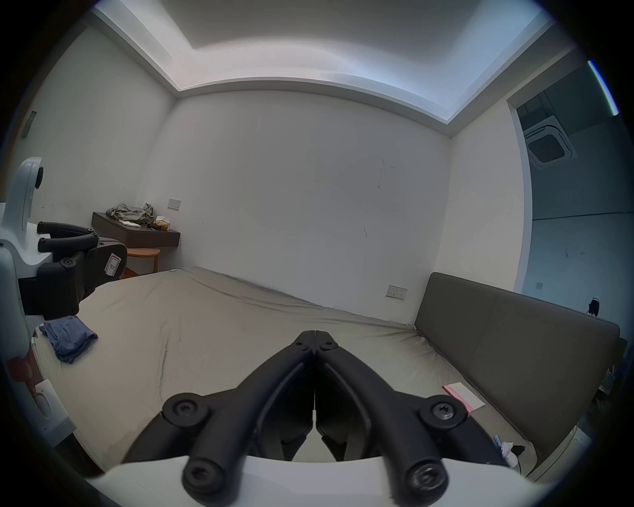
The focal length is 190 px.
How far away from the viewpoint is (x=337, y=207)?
1420 millimetres

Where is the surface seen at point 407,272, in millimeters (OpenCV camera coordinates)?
(741, 153, 1425)

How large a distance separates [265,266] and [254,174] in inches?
30.42

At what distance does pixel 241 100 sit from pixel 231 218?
126.6 centimetres

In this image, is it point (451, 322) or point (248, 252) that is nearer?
point (451, 322)

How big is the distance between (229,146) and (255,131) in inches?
10.79

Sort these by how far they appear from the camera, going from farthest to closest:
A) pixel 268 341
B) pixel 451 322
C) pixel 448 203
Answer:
pixel 448 203 > pixel 451 322 > pixel 268 341

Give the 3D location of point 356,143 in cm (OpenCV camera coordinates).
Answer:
(33.4, -93.4, 138.6)

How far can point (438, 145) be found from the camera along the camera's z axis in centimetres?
135.7

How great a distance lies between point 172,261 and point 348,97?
230.5 cm

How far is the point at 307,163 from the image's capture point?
140.9 centimetres

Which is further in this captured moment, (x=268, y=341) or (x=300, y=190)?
(x=300, y=190)

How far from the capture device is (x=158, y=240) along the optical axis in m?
1.19

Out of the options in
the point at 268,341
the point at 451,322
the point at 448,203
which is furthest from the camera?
the point at 448,203

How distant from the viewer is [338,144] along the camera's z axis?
1.39 metres

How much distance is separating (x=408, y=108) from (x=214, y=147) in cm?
183.2

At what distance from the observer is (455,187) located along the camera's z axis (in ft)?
4.20

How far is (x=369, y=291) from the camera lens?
1442 mm

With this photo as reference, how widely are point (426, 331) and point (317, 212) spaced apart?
1250mm

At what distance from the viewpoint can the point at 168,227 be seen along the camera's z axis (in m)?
1.36

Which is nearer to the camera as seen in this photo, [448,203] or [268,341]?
[268,341]

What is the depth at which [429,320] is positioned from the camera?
1196mm

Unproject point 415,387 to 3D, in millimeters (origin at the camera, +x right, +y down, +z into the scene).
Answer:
(424, 578, 600)
